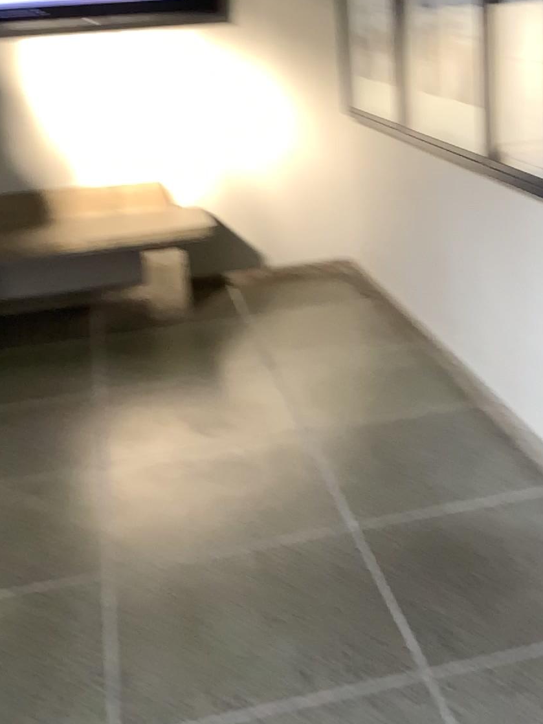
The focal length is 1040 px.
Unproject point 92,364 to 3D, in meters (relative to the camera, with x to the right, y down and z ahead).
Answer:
(-0.76, 0.01, 4.51)

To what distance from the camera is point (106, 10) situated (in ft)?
15.9

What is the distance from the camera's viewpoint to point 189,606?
2715mm

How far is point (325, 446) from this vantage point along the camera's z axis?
3.55m

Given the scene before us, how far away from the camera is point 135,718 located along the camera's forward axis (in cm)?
235

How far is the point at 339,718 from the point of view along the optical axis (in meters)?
2.28

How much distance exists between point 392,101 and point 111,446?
185 cm

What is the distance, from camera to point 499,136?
3.19 meters

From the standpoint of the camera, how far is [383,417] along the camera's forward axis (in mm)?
3729

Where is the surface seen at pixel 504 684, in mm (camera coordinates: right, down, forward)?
(512, 704, 2323)

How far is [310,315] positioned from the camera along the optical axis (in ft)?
15.9

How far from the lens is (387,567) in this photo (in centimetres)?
280

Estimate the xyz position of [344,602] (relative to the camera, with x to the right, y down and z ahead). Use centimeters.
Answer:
(19, 60, 267)

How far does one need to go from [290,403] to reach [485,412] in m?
0.73
